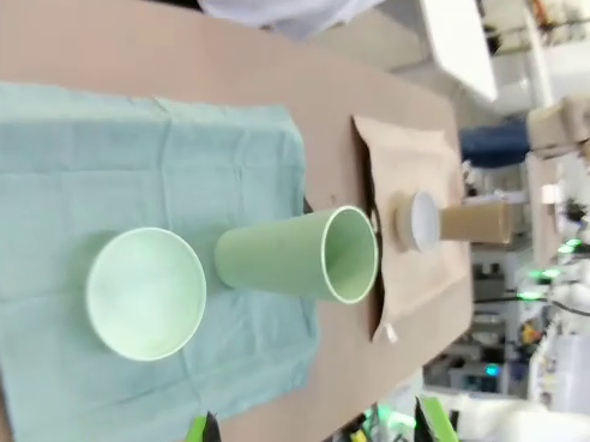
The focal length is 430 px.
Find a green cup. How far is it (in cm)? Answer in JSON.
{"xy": [319, 254], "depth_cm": 36.2}
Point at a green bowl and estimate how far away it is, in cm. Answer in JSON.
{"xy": [146, 284], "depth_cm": 40.0}
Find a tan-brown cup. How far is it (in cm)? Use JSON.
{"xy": [479, 222], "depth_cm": 76.4}
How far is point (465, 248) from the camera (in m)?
1.020
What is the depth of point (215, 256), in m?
0.480
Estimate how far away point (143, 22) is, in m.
0.428
